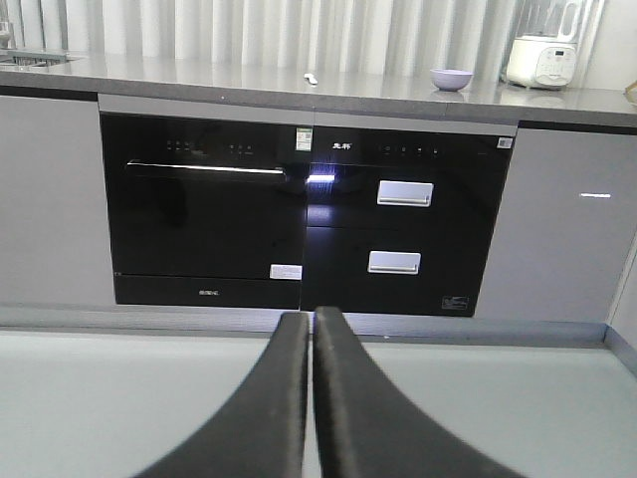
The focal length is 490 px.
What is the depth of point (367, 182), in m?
1.461
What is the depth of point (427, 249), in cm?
155.9
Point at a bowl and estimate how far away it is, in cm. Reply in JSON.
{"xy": [450, 80], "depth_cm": 154.2}
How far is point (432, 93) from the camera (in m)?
1.518
